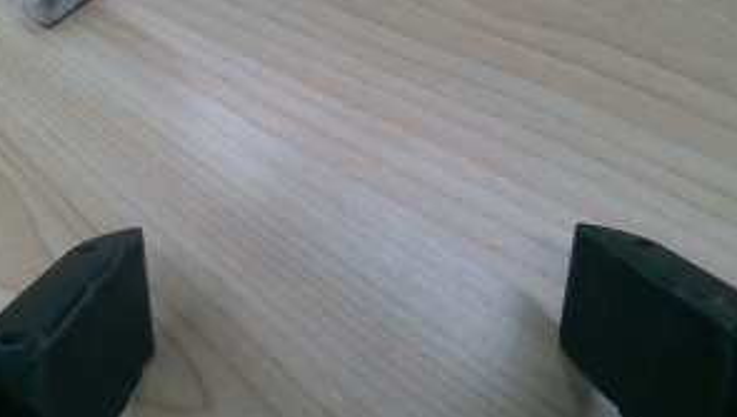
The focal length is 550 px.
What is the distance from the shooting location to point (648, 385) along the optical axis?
0.075m

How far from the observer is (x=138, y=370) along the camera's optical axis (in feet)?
0.300

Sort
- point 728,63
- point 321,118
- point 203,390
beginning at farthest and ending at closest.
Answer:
point 728,63 > point 321,118 > point 203,390

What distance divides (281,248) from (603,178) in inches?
2.93

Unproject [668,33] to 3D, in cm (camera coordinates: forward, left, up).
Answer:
(15.4, -7.9, 4.7)

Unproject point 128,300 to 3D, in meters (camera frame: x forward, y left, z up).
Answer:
(0.077, 0.035, -0.014)

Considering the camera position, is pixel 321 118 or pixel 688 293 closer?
pixel 688 293

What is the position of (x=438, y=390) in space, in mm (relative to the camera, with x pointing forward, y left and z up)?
(103, -13, -34)

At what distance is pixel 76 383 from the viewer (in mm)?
61

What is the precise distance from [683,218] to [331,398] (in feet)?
0.284

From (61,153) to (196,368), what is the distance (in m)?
0.060

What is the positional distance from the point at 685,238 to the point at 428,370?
0.212ft

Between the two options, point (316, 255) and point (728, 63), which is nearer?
point (316, 255)

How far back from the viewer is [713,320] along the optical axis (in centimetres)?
6.5

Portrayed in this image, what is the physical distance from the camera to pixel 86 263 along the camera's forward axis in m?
0.072

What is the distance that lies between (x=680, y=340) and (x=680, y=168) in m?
0.076

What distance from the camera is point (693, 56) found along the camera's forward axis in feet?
0.494

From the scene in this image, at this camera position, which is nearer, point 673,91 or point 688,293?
point 688,293

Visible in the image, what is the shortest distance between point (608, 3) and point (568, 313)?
0.099 m

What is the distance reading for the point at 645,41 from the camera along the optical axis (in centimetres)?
15.2

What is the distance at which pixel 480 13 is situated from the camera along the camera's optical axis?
0.152 meters

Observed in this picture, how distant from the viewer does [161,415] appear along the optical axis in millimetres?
95

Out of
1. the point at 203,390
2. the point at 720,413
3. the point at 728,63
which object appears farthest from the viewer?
the point at 728,63
